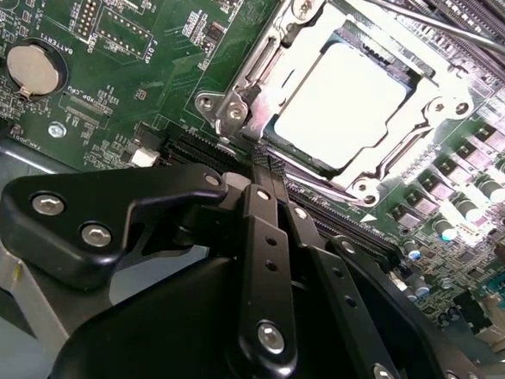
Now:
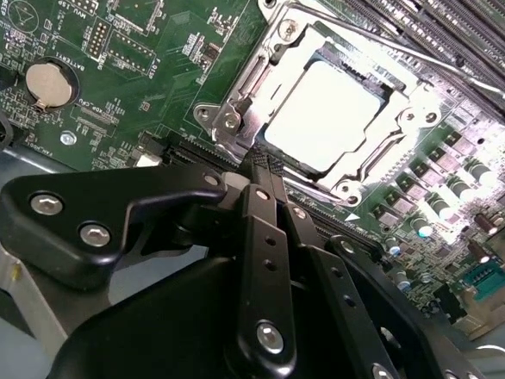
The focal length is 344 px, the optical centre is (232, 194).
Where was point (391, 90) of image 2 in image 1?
[419, 76]
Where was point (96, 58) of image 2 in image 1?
[86, 39]
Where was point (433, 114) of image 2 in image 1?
[465, 105]
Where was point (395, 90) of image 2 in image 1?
[424, 76]
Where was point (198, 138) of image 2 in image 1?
[200, 130]
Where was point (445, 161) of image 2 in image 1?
[476, 157]
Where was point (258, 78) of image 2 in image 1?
[267, 63]
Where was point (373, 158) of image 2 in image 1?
[395, 153]
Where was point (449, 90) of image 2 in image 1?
[484, 78]
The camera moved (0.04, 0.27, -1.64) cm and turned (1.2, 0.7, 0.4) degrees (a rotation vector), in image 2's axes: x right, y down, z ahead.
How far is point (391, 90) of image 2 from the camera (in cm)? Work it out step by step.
Same point in image 1: (419, 76)
Lens distortion: small
Without the rotation = (419, 76) rotated by (-1.2, -0.7, -0.4) degrees = (412, 83)
Shift in x = 412 − 391 = 21 px
Pixels from centre = 412 − 232 = 180 px
Depth = (focal length × move right − pixels from centre × move ahead) / shift = (344 × 0.04 − 180 × (-1.64)) / 21 = (13.76 − (-295.2)) / 21 = 308.96 / 21 = 14.7 cm
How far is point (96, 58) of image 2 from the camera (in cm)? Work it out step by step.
Same point in image 1: (86, 39)
Lens distortion: small
Without the rotation = (86, 39) rotated by (-1.2, -0.7, -0.4) degrees = (81, 48)
Shift in x = 81 − 96 = -15 px
Pixels from centre = 81 − 232 = -151 px
Depth = (focal length × move right − pixels from centre × move ahead) / shift = (344 × 0.04 − (-151) × (-1.64)) / (-15) = (13.76 − 247.64) / (-15) = -233.88 / (-15) = 15.6 cm
